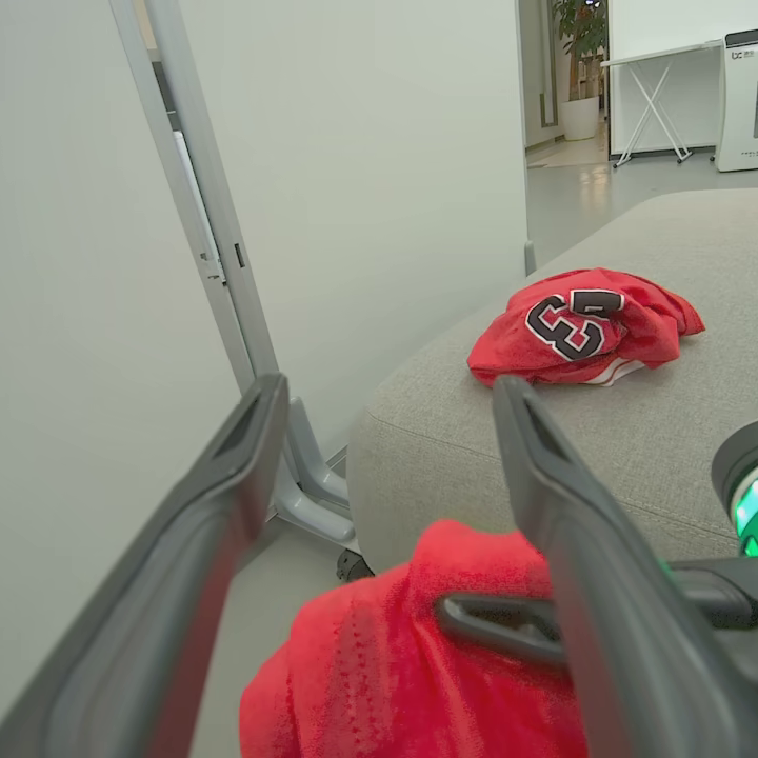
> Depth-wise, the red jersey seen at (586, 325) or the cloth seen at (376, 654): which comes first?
The cloth is nearer.
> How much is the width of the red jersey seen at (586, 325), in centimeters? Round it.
Something like 11 centimeters.
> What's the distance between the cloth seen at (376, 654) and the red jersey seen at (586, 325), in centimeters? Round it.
It's about 39 centimeters.
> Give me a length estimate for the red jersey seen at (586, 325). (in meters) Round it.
I make the red jersey seen at (586, 325) about 0.21 meters.
